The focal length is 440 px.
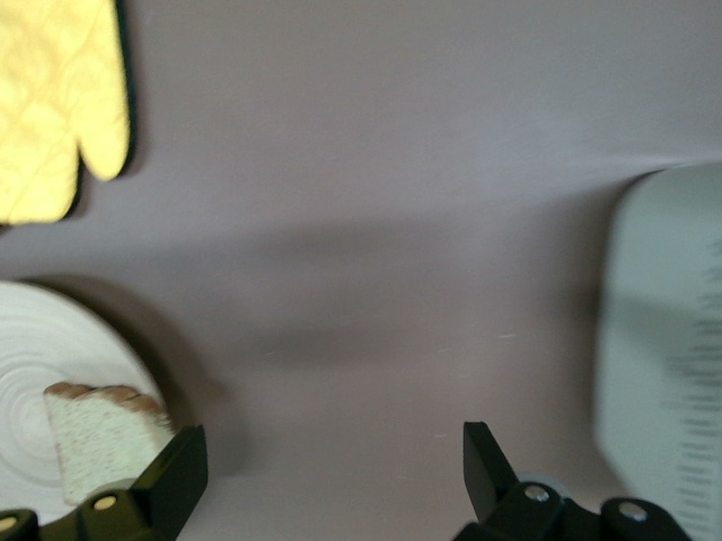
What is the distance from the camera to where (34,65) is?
0.37 meters

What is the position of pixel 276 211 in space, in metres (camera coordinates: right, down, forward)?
(-0.075, -0.053, 0.376)

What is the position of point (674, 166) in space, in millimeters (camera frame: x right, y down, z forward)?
(237, -81, 330)

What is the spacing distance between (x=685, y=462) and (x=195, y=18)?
1.546 feet

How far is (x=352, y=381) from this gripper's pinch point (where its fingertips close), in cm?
23.2

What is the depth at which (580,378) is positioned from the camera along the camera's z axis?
366mm

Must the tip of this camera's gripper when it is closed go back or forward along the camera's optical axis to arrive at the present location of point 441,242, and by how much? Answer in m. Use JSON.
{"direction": "forward", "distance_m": 0.199}

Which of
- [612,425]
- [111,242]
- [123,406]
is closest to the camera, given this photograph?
[612,425]

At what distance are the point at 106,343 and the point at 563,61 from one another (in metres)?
0.44

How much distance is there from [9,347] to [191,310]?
0.18 metres

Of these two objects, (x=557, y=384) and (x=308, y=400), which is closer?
(x=557, y=384)

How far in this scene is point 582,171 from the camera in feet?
1.11

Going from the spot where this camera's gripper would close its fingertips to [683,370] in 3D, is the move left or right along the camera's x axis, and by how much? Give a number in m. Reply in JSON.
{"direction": "right", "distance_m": 0.200}

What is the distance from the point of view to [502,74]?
336 mm

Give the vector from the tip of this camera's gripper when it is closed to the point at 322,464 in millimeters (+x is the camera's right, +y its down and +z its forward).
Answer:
(-28, 122, 247)

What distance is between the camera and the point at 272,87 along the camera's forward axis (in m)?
0.36

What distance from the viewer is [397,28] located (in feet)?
1.12

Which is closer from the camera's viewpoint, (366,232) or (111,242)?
(366,232)

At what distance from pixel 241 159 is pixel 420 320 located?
0.676ft

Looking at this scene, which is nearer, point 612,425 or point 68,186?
point 612,425

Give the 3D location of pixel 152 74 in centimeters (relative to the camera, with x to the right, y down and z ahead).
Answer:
(-18.1, -16.9, 37.1)

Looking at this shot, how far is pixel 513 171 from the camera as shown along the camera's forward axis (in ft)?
1.14

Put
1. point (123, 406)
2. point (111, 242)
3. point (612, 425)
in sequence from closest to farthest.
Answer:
1. point (612, 425)
2. point (123, 406)
3. point (111, 242)

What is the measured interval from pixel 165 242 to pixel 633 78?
1.334ft

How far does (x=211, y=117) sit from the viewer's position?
1.215 ft

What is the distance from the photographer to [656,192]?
29.9 cm

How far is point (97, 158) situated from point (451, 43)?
1.022 ft
